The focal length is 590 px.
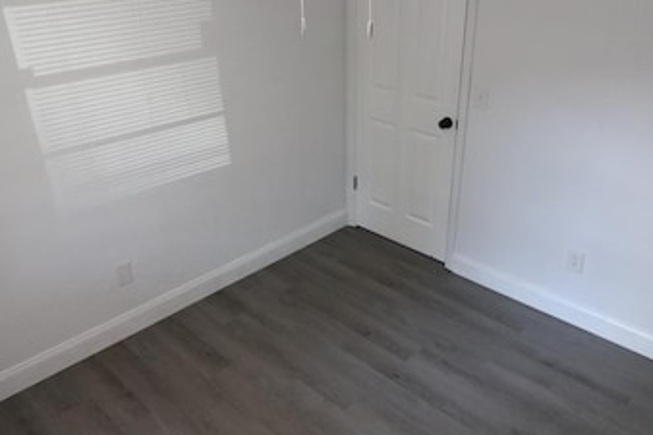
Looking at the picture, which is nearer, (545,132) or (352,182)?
(545,132)

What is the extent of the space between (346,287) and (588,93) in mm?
1735

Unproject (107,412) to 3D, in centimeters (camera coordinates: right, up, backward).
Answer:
(-102, -91, -277)

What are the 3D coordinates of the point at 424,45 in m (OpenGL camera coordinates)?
(0.57, 1.00, -3.43)

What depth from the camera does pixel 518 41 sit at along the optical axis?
301cm

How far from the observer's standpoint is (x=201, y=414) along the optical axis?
2.75 metres

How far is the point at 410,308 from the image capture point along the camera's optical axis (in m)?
3.46

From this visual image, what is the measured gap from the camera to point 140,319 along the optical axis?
3.28 m

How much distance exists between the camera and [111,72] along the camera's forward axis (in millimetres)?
2731

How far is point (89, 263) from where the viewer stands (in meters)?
2.98

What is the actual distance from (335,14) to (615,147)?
5.95ft

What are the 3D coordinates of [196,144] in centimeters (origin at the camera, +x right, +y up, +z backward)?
(-71, 40, -319)

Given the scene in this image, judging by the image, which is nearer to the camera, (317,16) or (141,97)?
(141,97)

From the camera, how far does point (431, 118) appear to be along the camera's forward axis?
11.7 feet

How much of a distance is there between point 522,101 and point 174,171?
1.88 m

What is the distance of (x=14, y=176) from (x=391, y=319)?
80.6 inches

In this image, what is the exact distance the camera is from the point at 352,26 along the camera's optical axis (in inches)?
147

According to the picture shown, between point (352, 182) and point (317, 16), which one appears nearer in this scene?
point (317, 16)

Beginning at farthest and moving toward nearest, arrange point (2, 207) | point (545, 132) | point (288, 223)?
point (288, 223) > point (545, 132) > point (2, 207)

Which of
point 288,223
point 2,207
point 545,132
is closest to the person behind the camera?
point 2,207

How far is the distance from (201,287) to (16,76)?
1.57m

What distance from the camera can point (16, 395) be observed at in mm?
2873

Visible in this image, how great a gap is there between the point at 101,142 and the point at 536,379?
240 centimetres
